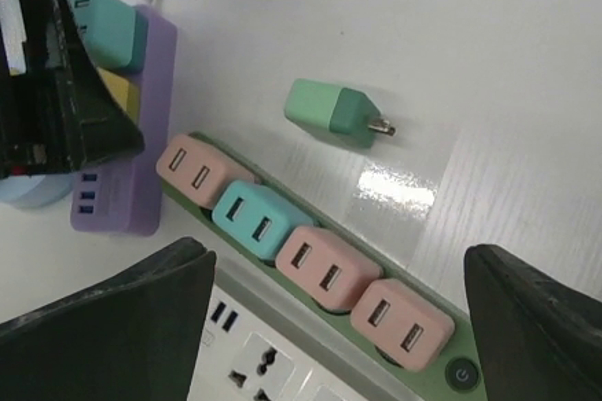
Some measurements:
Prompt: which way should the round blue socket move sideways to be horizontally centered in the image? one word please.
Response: Right.

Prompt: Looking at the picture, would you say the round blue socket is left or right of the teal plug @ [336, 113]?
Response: Left.

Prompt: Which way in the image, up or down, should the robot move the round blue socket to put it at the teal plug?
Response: Up.

